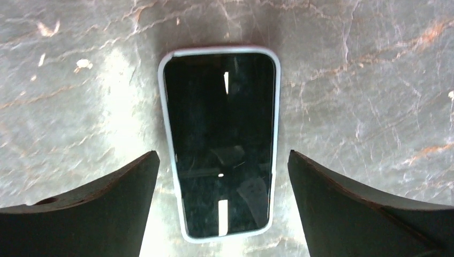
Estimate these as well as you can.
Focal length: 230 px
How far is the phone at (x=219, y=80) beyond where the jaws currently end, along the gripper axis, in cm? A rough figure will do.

3 cm

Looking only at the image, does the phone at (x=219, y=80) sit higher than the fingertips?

yes

